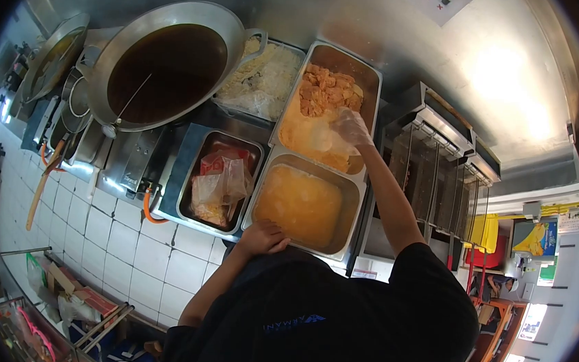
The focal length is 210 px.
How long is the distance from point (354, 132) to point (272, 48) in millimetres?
542

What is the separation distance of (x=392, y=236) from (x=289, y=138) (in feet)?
1.59

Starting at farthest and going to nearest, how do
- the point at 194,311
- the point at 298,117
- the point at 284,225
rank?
the point at 298,117, the point at 284,225, the point at 194,311

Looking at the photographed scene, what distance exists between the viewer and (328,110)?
817 mm

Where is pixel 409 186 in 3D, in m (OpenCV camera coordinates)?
(0.538, 0.021, 0.830)

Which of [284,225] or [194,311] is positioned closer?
[194,311]

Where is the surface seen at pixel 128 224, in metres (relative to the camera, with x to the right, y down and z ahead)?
(-1.267, 0.333, 1.274)

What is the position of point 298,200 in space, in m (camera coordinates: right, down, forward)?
(0.031, 0.065, 0.697)

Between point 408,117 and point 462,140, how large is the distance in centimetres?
29.8

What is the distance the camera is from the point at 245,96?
688 mm

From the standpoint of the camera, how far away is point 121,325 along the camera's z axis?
91.3 centimetres

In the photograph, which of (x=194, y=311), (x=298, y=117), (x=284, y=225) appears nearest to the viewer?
(x=194, y=311)

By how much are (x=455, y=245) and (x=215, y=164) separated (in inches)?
49.99

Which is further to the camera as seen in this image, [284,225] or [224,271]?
[284,225]

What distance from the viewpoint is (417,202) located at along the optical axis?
32.00 inches

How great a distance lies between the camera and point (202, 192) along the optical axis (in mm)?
551

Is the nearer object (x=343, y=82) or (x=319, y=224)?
(x=319, y=224)

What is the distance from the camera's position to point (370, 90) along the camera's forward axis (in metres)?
0.84

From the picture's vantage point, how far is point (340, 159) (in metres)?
0.79

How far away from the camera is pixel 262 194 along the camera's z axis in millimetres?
676

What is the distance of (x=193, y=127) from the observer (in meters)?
0.69

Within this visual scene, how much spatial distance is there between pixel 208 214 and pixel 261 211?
16.9 centimetres

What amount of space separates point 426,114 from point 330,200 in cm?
60.2
